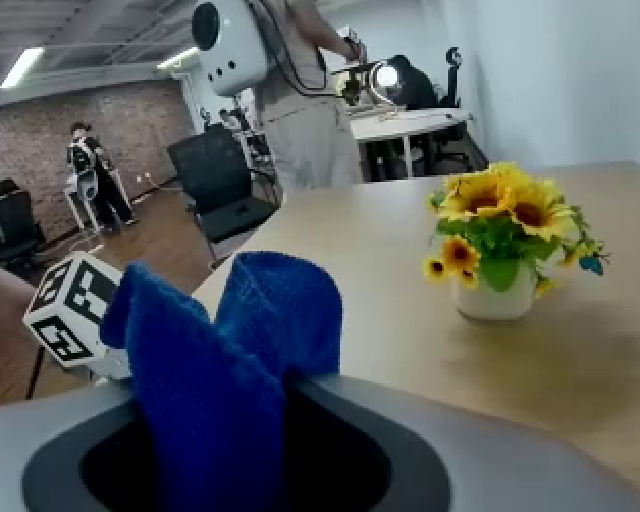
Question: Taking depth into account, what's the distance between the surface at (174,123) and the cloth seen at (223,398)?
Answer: 20.2 ft

